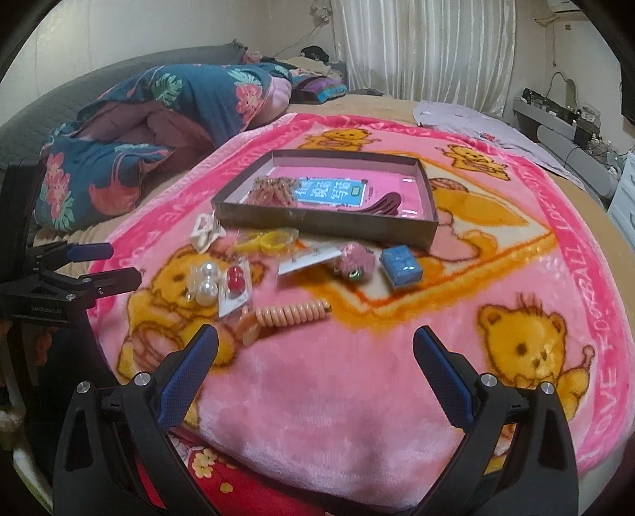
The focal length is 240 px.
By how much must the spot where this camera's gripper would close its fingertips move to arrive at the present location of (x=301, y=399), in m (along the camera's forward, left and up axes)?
(0.039, 0.012, -0.072)

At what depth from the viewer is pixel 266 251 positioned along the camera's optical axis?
275 millimetres

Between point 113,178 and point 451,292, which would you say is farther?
point 113,178

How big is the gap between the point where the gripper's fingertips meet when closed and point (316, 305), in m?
0.078

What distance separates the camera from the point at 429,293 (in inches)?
8.91

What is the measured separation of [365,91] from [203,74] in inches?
88.08

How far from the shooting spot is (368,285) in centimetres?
23.9

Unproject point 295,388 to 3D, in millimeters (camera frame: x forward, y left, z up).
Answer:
(173, 15, -101)

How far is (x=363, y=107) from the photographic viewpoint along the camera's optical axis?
3.410 ft

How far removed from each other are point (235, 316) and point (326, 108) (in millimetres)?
1173

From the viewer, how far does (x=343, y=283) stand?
24.2cm

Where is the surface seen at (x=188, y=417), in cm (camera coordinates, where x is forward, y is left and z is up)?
(18.0, 12.6, -15.5)

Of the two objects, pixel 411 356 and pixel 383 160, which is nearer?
pixel 411 356

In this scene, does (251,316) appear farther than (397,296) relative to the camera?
No

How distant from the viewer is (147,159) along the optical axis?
1.493 ft

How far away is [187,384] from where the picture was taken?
0.076m

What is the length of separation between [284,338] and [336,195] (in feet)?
0.817

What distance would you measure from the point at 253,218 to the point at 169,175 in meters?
0.481

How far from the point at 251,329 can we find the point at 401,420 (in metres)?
0.144

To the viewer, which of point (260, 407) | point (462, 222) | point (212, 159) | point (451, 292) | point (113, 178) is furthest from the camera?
point (212, 159)

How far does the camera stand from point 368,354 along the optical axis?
7.31 inches

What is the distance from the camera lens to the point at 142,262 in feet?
0.960

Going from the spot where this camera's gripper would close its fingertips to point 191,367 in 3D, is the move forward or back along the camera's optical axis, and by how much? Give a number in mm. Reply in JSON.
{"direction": "back", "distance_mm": 47}

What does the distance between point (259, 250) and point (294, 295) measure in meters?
0.078

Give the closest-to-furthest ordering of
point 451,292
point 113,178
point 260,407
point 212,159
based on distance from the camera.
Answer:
1. point 260,407
2. point 451,292
3. point 113,178
4. point 212,159

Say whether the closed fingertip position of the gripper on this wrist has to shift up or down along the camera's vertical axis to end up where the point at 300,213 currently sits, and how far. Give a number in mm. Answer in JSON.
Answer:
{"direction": "up", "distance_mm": 93}

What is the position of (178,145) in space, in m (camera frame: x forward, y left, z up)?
(0.569, 0.396, 0.335)
